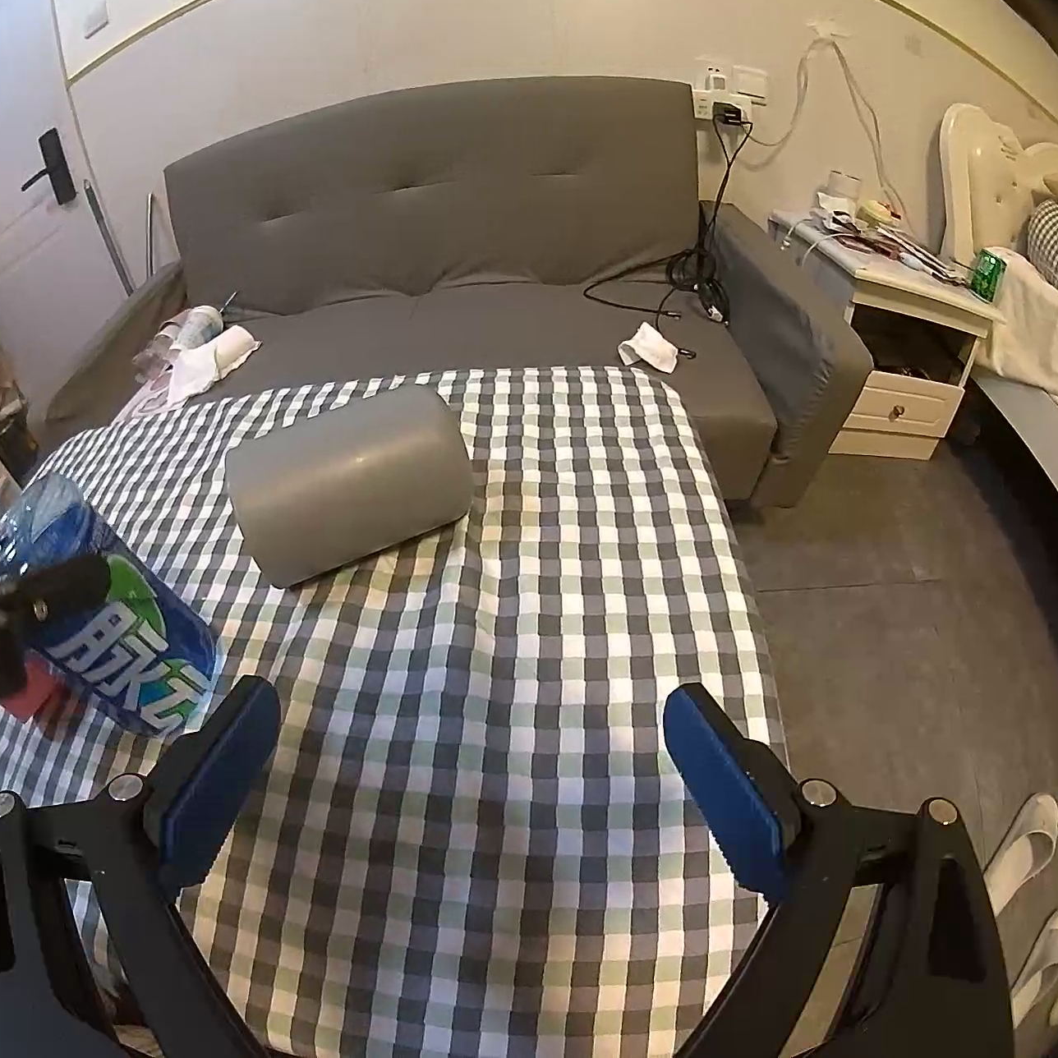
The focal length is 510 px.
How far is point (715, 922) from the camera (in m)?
0.12
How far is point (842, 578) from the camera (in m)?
0.75
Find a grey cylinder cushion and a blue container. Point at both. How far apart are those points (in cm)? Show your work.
Grey cylinder cushion: pixel (361, 477), depth ≈ 20.4 cm
Blue container: pixel (138, 655), depth ≈ 15.9 cm
Difference across the image ≈ 10.7 cm
Depth difference = 20.4 − 15.9 = 4.5 cm
Total distance = √(difference across the image² + depth difference²) = √(10.7² + 4.5²) = 11.6 cm
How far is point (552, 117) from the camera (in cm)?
69.7
